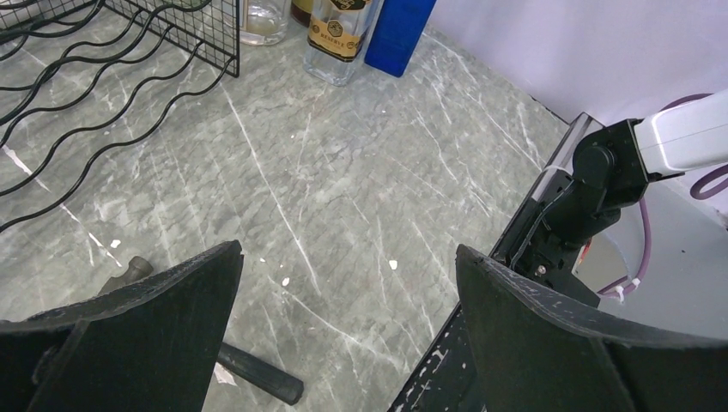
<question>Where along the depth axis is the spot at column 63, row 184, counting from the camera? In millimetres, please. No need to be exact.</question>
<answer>Approximately 316 millimetres.</answer>
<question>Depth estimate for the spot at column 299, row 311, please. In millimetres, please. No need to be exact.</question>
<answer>Approximately 317 millimetres.</answer>
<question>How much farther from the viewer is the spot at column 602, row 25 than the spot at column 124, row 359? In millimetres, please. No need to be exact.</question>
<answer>Approximately 475 millimetres.</answer>
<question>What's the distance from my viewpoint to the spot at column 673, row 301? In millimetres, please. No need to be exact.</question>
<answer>Approximately 451 millimetres.</answer>
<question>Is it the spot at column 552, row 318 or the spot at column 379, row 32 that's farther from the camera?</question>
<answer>The spot at column 379, row 32.</answer>
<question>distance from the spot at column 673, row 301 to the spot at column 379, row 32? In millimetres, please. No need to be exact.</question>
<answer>Approximately 504 millimetres.</answer>
